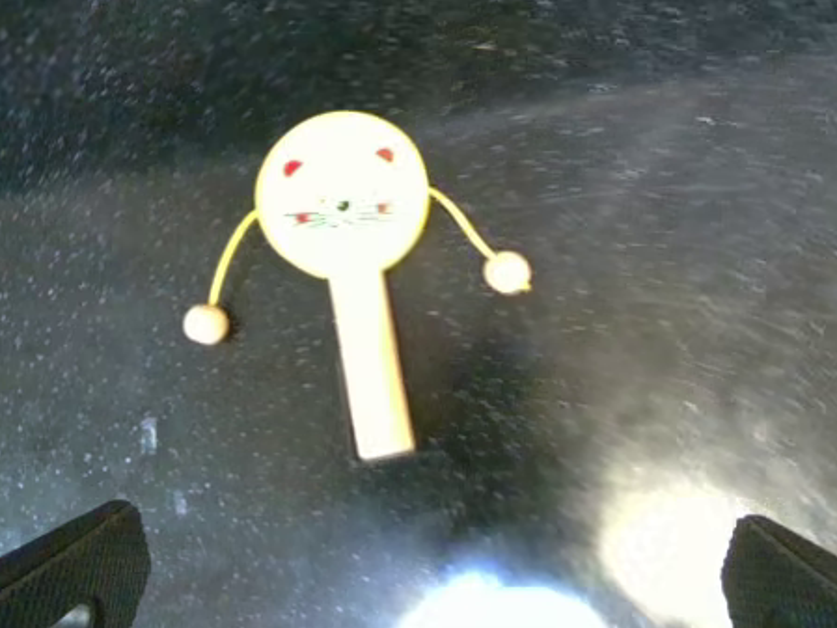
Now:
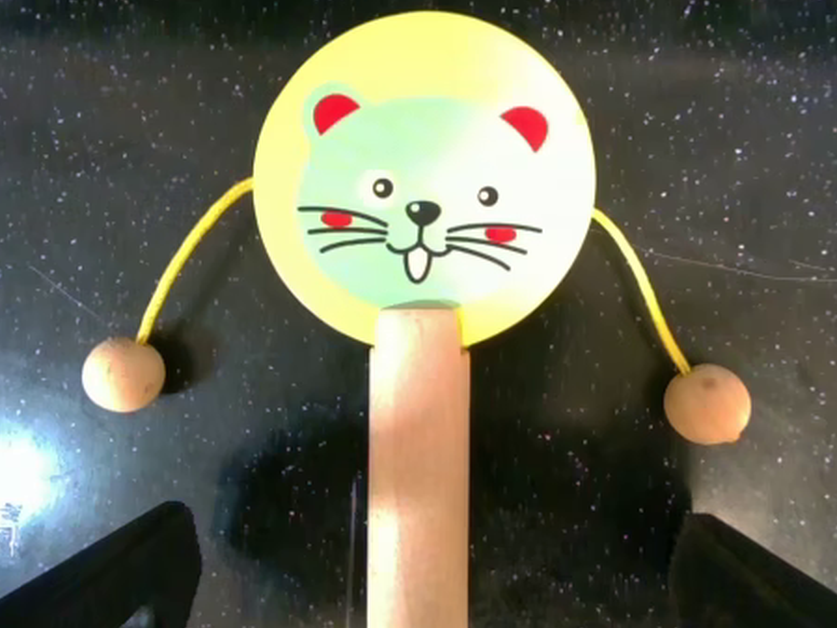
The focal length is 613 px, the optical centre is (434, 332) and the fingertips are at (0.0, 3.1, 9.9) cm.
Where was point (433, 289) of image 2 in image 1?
[356, 242]
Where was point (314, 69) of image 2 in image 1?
[278, 150]
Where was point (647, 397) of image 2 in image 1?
[479, 277]
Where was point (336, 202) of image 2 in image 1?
[301, 209]
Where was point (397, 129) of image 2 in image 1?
[324, 169]
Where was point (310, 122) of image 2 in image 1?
[281, 174]
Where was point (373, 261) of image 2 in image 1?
[324, 233]
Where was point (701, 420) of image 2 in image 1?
[506, 279]
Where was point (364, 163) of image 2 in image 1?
[311, 188]
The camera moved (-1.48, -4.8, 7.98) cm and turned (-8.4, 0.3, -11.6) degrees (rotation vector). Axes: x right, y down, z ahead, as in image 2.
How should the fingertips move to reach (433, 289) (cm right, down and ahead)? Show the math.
Match in image 1: (356, 242)
Lens distortion: small
Corrected for the turn = (356, 242) rotated by (8.4, -0.3, 11.6) degrees = (380, 133)
Parallax in y = 133 - 289 = -156 px
Pixels from centre = 133 - 332 = -199 px
Depth = (focal length * move down - pixels from centre * move ahead) / parallax = (613 * (-4.8) - (-199) * 7.98) / (-156) = (-2942.4 - (-1588.02)) / (-156) = -1354.38 / (-156) = 8.7 cm
Right of the camera = (x - centre x) * depth / focal length = (433 - 434) * 8.7 / 613 = 0.0 cm
Down from the camera = (y - centre y) * depth / focal length = (289 - 332) * 8.7 / 613 = -0.6 cm
From the fingertips = (right, down, depth) - fingertips = (0.0, -0.6, 8.7) - (0.0, 3.1, 9.9) = (0.0, -3.7, -1.2) cm
Is that point where the fingertips would close? no
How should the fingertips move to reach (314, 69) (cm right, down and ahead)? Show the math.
Match in image 1: (278, 150)
Lens distortion: small
Corrected for the turn = (278, 150) rotated by (8.4, -0.3, 11.6) degrees = (317, 17)
Parallax in y = 17 - 69 = -52 px
Pixels from centre = 17 - 332 = -315 px
Depth = (focal length * move down - pixels from centre * move ahead) / parallax = (613 * (-4.8) - (-315) * 7.98) / (-52) = (-2942.4 - (-2513.7)) / (-52) = -428.7 / (-52) = 8.2 cm
Right of the camera = (x - centre x) * depth / focal length = (314 - 434) * 8.2 / 613 = -1.6 cm
Down from the camera = (y - centre y) * depth / focal length = (69 - 332) * 8.2 / 613 = -3.5 cm
From the fingertips = (right, down, depth) - fingertips = (-1.6, -3.5, 8.2) - (0.0, 3.1, 9.9) = (-1.6, -6.6, -1.7) cm
Is that point where the fingertips would close? no
